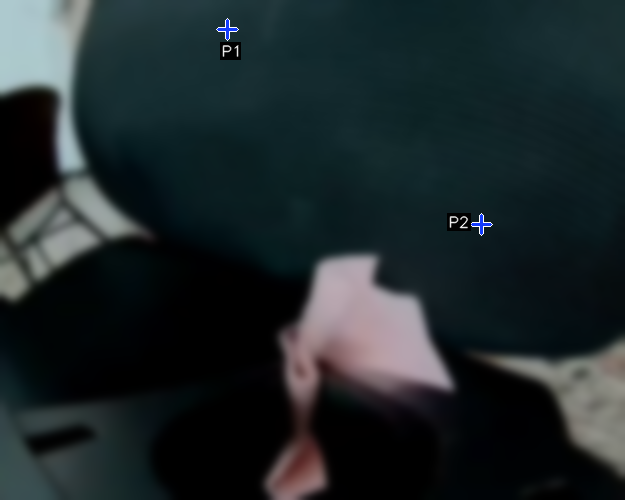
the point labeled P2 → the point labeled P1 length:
5 inches
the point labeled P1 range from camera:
3 inches
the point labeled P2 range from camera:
3 inches
